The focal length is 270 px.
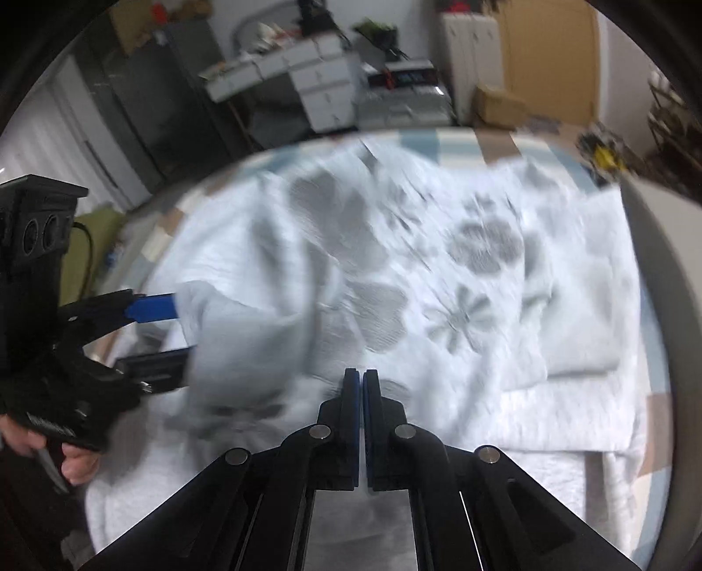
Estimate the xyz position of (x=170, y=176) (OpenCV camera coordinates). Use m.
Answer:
(-1.867, -1.260, 1.980)

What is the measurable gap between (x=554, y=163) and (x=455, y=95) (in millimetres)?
1198

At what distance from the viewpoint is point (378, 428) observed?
0.081 m

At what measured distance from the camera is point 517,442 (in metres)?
0.119

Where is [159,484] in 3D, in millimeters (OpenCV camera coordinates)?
(-151, 136, 129)

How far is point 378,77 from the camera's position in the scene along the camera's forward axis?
105.0cm

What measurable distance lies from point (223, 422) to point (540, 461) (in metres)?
0.194

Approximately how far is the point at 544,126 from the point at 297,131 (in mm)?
1763

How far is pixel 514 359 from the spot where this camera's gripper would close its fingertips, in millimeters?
93

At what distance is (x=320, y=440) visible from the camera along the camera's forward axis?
2.82 inches

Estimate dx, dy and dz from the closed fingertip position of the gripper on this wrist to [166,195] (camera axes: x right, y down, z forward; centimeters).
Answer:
(-196.6, -115.0, 196.3)

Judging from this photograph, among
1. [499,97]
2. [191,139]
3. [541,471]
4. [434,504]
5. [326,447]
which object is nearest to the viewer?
[434,504]

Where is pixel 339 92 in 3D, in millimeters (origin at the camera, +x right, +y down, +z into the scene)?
(-116, -1264, 1262)

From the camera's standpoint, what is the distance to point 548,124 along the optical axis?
4.227 ft

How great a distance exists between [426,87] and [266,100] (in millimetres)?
1226

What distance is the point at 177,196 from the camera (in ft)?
6.326

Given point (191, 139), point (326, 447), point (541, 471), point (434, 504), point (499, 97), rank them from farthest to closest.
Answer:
point (191, 139), point (499, 97), point (541, 471), point (326, 447), point (434, 504)

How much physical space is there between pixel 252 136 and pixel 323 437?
7.008ft

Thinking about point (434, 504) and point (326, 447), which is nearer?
point (434, 504)

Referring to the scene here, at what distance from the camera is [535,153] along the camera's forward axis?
326mm

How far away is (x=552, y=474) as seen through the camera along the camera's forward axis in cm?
10.3

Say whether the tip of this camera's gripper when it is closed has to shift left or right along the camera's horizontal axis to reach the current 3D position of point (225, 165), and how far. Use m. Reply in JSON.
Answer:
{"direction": "left", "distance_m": 1.078}

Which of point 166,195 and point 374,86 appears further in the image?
point 166,195

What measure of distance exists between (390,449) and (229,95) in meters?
2.092

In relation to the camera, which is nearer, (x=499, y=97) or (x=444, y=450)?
(x=444, y=450)

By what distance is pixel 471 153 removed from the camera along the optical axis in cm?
34.3

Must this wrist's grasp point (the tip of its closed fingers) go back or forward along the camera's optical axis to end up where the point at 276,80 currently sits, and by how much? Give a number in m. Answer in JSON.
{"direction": "forward", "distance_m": 1.179}
